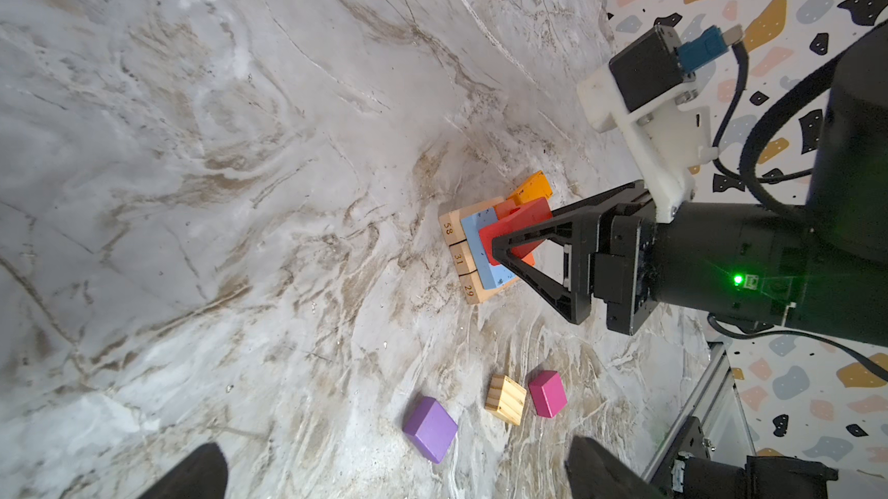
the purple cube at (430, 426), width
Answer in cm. 3.5 centimeters
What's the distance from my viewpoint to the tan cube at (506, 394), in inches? 11.6 inches
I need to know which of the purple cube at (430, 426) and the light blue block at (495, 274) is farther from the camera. The light blue block
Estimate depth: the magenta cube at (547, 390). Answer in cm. 32.5 centimeters
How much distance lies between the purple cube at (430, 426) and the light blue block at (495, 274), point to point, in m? 0.122 meters
